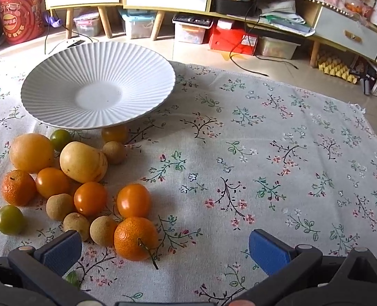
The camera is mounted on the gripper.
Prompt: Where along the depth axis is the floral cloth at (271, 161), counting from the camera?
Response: approx. 0.302m

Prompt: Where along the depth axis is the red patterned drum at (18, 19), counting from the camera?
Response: approx. 0.977m

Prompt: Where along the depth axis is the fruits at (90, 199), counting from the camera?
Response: approx. 0.211m

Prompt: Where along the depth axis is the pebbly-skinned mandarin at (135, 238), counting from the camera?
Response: approx. 0.186m

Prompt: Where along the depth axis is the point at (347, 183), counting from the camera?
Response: approx. 0.300m

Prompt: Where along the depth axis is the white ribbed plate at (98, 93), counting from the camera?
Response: approx. 0.335m

